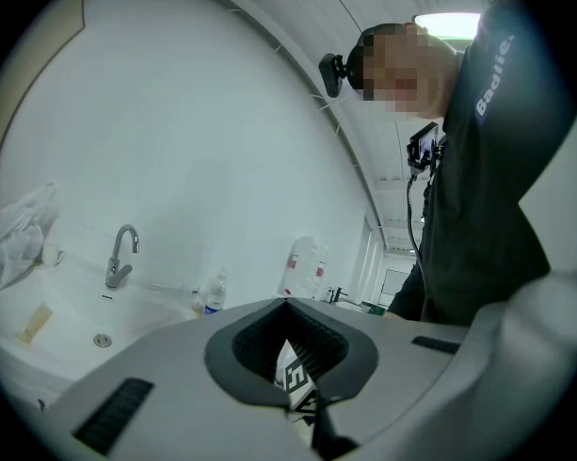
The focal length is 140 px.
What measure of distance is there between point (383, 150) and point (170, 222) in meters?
2.592

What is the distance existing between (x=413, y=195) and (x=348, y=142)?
71.98 inches

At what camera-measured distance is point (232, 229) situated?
30.07 inches

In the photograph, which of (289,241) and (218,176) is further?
(289,241)

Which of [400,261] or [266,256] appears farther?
[400,261]

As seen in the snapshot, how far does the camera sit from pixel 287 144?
102.8cm

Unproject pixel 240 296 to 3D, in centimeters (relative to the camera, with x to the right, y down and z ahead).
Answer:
(-30.3, 42.1, 82.6)

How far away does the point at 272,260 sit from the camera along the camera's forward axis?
100.9 centimetres

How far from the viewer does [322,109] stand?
4.410 ft

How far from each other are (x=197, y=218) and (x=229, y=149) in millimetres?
420

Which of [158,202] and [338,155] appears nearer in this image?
[158,202]

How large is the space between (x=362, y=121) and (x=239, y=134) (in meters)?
1.678

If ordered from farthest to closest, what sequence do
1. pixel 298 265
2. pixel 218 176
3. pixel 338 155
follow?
pixel 338 155 > pixel 298 265 > pixel 218 176

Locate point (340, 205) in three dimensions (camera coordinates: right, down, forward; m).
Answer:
(0.671, -0.324, 1.774)

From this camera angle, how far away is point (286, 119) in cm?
98.8

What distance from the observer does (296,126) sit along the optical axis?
3.536 ft

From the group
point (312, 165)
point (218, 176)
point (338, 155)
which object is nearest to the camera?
point (218, 176)

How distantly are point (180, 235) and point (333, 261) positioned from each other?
5.477ft

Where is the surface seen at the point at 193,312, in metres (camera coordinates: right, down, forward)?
(-0.435, 0.379, 0.526)

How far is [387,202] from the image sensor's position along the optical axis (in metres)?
2.903

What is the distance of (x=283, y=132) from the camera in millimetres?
984

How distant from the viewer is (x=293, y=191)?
1120 millimetres

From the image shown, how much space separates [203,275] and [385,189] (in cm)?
300.9
